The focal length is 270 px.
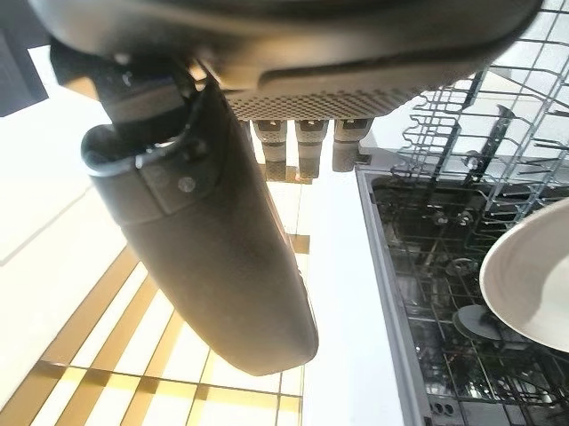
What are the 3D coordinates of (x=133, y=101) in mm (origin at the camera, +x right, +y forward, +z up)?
(-27, 48, 21)

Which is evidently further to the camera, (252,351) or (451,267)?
(451,267)

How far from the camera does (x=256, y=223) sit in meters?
0.064

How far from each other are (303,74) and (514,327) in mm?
367

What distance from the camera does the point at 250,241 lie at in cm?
6.4

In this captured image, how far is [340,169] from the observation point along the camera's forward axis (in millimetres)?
150

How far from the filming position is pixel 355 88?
0.200ft

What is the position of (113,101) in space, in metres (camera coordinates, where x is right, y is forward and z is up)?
(-0.031, 0.049, 0.021)

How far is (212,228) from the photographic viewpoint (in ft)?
0.192

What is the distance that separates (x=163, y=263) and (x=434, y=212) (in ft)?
1.943

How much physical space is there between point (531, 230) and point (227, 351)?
0.287m

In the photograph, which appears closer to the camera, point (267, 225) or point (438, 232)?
point (267, 225)

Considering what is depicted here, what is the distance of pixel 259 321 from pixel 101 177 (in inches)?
2.06

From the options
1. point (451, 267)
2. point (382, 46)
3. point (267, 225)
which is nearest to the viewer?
point (382, 46)

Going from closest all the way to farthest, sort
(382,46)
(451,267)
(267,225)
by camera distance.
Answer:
(382,46), (267,225), (451,267)

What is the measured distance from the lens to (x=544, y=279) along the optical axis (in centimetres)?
26.6

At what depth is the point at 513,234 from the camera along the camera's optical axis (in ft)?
0.799

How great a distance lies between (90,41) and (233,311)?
0.064 m

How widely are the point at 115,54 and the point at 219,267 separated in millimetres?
45

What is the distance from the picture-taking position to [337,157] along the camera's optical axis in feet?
0.466

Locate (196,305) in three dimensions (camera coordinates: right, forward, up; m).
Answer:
(-0.023, 0.070, -0.022)

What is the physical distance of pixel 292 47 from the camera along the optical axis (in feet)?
0.153
